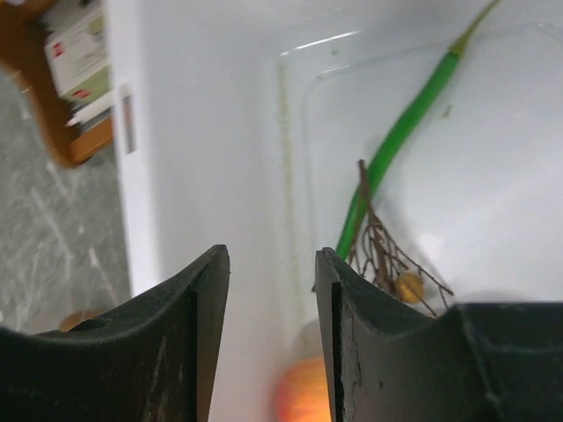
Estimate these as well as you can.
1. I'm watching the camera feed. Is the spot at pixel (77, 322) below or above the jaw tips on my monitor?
below
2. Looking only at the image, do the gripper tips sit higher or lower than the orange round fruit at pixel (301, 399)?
higher
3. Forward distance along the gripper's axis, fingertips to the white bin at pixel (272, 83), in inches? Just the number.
8.4
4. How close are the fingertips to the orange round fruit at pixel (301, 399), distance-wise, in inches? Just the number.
6.6
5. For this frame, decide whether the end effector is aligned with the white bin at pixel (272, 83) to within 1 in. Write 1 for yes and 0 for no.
0
